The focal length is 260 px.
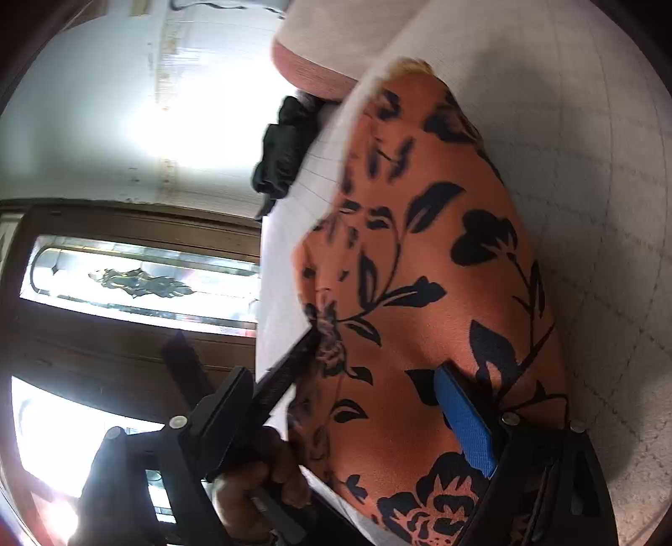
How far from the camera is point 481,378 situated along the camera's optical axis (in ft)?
0.267

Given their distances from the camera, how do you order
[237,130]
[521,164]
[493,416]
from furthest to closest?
[237,130] > [521,164] > [493,416]

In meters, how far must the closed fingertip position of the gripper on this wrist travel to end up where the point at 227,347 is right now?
1.119

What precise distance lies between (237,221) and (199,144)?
0.480 m

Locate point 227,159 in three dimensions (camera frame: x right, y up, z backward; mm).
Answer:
(-514, 611, -987)

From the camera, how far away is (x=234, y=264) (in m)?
1.239

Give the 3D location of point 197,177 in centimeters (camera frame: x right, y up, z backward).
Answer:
(-72.5, 58.9, -106.5)

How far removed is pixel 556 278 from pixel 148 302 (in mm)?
1350

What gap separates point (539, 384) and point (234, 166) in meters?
1.284

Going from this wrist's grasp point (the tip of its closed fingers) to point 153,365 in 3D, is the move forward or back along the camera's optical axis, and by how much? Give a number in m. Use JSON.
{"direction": "forward", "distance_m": 0.724}

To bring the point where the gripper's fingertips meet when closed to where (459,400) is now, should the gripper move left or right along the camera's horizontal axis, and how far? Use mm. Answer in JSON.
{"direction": "right", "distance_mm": 42}

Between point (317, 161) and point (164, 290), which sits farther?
point (164, 290)

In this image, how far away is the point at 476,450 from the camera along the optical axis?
6.4cm

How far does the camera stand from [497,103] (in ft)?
0.402

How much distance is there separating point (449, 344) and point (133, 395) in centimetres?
121.2

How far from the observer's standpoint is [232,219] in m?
1.256

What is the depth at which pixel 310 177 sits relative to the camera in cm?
47.9

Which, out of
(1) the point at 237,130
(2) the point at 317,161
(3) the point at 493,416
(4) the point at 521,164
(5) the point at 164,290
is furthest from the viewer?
(5) the point at 164,290

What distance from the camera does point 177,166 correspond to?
0.963 m

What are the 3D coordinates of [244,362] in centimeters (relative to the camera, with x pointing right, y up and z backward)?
(-44.8, -32.9, -112.3)

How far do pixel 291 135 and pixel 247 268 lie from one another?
900mm

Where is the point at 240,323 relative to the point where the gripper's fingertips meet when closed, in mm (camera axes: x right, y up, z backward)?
(-489, -113, -1062)

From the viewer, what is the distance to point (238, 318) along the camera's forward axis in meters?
1.192

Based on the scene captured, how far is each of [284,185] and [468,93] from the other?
51.9 centimetres

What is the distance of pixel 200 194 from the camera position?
1202 mm

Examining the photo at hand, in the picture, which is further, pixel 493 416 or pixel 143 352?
pixel 143 352

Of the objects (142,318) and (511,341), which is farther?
(142,318)
